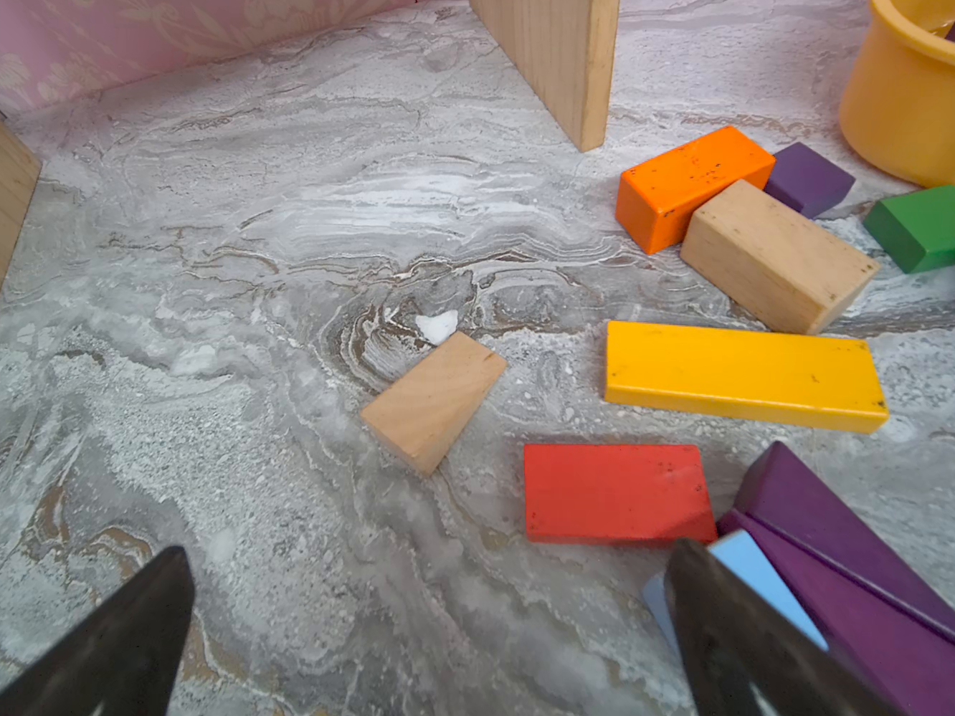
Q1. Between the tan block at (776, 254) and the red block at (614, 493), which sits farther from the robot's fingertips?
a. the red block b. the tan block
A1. b. the tan block

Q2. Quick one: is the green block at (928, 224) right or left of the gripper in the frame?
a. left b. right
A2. b. right

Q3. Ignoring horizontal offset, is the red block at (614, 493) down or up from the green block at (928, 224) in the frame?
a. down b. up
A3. a. down

